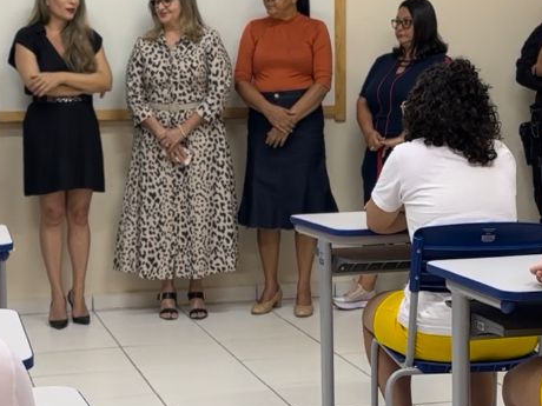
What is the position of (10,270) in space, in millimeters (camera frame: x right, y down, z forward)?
(-1308, 337, 6234)

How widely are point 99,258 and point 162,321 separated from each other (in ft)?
1.82

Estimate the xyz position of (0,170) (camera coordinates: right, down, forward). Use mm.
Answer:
(-1349, -164, 6215)

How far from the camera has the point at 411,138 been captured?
3.65m

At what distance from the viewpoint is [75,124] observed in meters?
5.96

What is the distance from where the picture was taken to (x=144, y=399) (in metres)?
4.64

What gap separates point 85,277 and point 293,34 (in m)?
1.61

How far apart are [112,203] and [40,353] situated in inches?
46.7

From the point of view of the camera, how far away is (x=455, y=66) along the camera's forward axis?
356 centimetres

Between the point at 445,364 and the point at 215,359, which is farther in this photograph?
the point at 215,359

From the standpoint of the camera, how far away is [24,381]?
4.38ft

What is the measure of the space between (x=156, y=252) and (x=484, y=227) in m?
3.07

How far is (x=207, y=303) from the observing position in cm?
655

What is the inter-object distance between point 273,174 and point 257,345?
1.06m

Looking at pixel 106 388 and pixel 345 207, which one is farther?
pixel 345 207

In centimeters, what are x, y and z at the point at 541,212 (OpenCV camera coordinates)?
(143, 5, 661)

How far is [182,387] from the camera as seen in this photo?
4.81 meters

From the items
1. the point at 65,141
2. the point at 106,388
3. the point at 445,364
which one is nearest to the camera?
the point at 445,364

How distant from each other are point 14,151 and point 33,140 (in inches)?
12.2

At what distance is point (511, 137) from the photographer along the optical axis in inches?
271

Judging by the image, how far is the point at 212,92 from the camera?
612cm

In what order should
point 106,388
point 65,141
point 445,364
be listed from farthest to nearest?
point 65,141, point 106,388, point 445,364

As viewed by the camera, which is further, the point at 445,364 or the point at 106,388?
the point at 106,388
